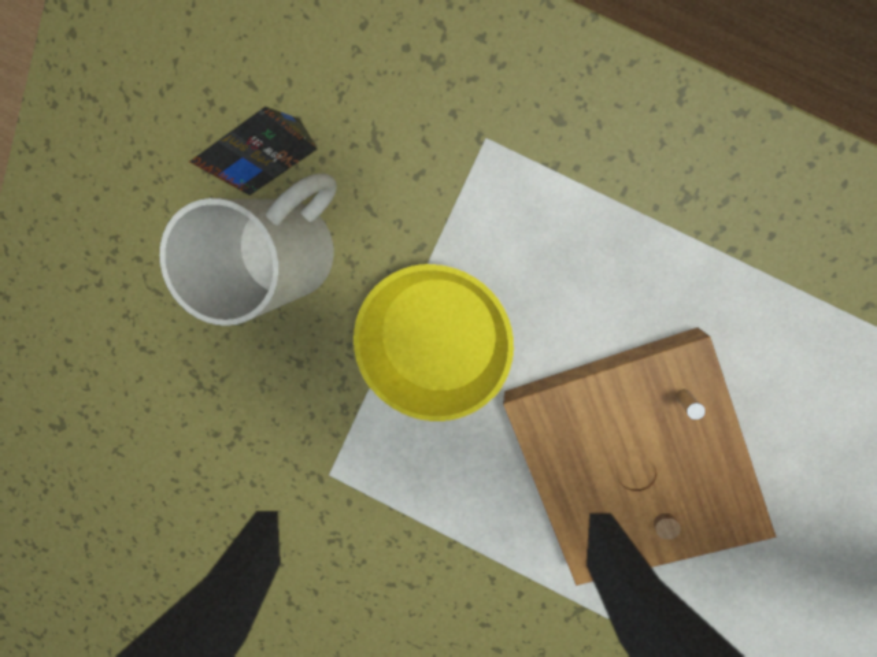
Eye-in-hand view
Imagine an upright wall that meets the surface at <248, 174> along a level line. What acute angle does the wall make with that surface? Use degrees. 24
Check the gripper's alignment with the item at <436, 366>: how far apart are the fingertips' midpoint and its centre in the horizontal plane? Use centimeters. 4.2
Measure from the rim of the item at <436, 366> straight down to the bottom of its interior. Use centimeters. 2.6
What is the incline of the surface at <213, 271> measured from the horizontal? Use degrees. 90
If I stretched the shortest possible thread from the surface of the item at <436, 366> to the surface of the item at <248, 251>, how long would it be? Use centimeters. 3.7
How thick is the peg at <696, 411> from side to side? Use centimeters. 0.9
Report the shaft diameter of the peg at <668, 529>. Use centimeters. 1.6
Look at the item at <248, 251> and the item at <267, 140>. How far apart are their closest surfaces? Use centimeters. 1.0
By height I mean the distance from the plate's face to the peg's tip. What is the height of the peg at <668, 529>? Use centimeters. 0.7
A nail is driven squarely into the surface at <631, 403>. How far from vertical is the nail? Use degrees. 0
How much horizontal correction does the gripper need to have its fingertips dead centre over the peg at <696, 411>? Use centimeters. 13.2
